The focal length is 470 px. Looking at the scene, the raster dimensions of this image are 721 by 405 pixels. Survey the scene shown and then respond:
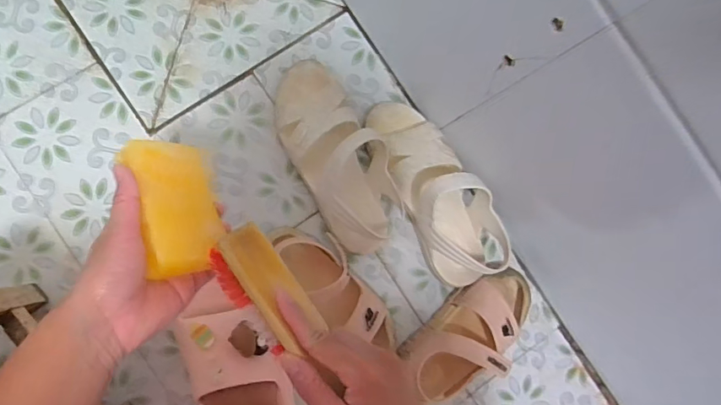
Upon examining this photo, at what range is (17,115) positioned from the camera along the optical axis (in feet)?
1.677

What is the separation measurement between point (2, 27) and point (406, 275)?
1.907 ft

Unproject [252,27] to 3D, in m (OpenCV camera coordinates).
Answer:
(-0.142, -0.226, 0.607)

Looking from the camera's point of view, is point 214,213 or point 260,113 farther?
point 260,113

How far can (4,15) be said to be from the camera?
52.0 centimetres

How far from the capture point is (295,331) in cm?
32.4

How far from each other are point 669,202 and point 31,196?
65.7cm

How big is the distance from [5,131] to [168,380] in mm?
352

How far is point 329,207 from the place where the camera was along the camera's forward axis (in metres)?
0.556

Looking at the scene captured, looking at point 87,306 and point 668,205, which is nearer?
point 87,306

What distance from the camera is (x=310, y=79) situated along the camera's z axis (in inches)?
23.11

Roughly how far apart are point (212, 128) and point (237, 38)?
126mm

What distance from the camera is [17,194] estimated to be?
50.0 centimetres

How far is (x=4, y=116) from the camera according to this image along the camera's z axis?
50.8cm

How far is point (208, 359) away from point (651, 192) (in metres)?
0.459

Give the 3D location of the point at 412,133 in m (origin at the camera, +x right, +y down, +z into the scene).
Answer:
(0.060, -0.084, 0.599)

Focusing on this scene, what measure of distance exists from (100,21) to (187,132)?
0.172m

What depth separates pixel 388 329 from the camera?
567 mm

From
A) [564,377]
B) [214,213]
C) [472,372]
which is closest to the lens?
[214,213]

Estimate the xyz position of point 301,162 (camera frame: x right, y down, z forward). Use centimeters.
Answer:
(-7.2, -4.7, 56.0)

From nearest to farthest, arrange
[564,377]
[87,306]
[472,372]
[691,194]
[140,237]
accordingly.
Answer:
[87,306], [140,237], [691,194], [472,372], [564,377]

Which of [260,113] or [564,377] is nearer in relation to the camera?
[260,113]

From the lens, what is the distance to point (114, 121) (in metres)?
0.538
